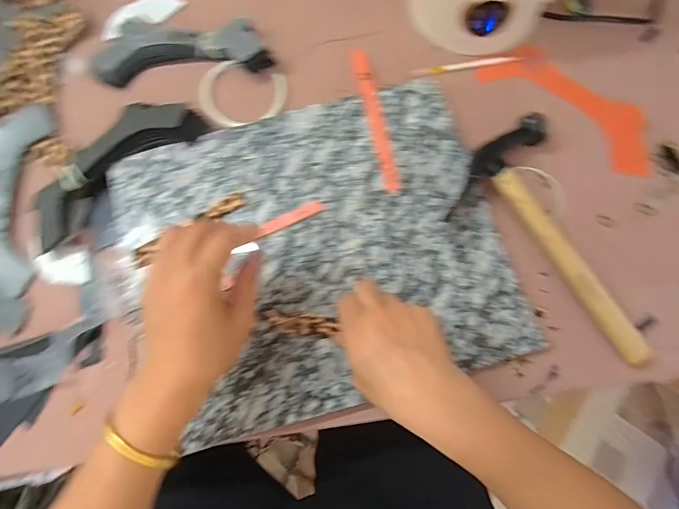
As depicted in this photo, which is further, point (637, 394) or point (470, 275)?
point (637, 394)

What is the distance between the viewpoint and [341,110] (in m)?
0.424

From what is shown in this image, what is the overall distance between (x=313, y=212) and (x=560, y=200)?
256 mm

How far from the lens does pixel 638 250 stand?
15.38 inches

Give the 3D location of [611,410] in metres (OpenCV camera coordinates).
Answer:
(0.656, 0.376, 0.955)

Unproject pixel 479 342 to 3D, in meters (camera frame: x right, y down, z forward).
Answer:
(0.126, 0.080, 0.357)

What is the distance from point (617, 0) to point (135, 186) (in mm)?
623

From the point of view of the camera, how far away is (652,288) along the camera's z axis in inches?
14.80

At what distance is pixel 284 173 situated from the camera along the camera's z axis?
40.5cm

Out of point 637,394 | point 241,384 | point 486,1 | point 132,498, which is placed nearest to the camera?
point 132,498

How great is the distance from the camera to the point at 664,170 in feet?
1.338

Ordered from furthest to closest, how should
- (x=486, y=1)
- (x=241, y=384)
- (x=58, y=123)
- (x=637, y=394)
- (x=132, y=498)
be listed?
(x=637, y=394)
(x=58, y=123)
(x=486, y=1)
(x=241, y=384)
(x=132, y=498)

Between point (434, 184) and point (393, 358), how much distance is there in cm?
19.5

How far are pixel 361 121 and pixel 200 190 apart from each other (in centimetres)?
18.2

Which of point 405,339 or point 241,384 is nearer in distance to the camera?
point 405,339

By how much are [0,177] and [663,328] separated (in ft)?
2.194

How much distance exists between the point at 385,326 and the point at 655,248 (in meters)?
0.302

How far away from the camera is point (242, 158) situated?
41.1cm

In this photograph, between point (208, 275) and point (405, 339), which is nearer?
point (208, 275)

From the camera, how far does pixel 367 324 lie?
0.294 m

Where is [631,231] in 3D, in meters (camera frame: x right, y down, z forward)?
(0.291, -0.023, 0.395)

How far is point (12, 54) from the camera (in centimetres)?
44.9

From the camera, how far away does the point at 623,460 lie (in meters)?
0.935
